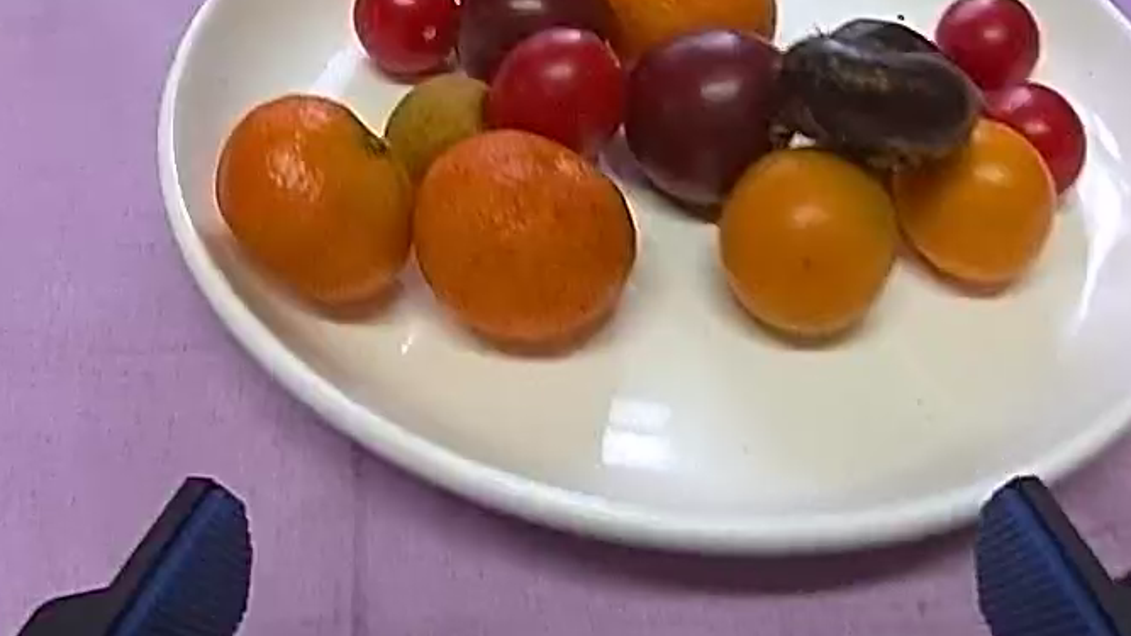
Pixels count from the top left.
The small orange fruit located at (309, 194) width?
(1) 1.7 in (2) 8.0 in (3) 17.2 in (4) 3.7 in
(1) 1.7 in
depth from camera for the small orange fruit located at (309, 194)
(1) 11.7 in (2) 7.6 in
(2) 7.6 in
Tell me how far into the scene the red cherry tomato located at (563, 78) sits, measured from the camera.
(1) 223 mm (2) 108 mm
(1) 223 mm
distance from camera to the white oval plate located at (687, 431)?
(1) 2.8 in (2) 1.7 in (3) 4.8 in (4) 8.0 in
(4) 8.0 in
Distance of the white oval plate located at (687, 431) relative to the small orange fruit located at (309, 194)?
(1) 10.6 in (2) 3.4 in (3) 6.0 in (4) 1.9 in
(2) 3.4 in
